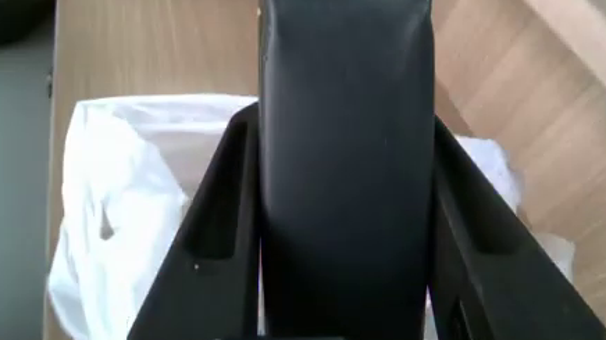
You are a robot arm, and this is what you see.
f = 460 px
does the point at (89, 114) sit closer to the lens than the point at (569, 214) does
[1] Yes
[2] No
[1] Yes
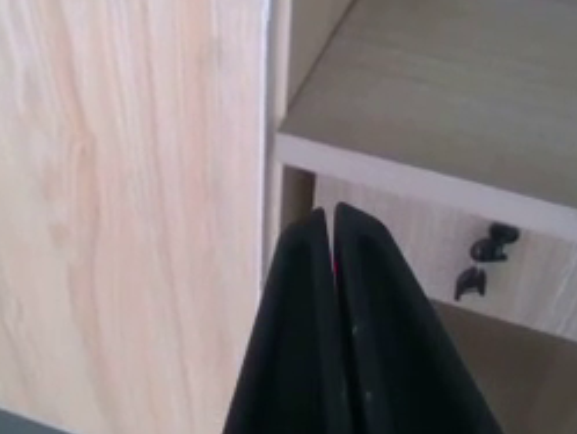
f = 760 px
does the point at (323, 19) sit closer to the lens than the point at (105, 407) does
[1] Yes
[2] No
[1] Yes
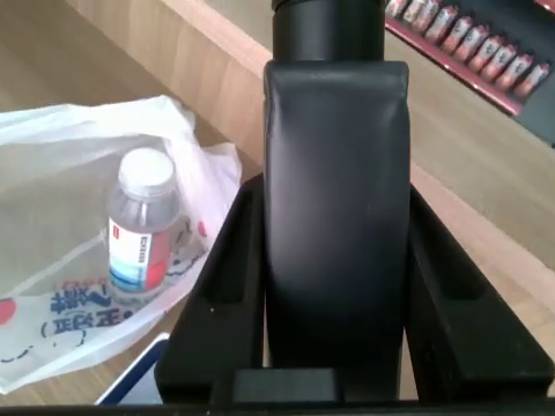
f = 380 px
does the point at (146, 130) sit closer to the lens than the point at (115, 19) does
[1] Yes
[2] No
[1] Yes
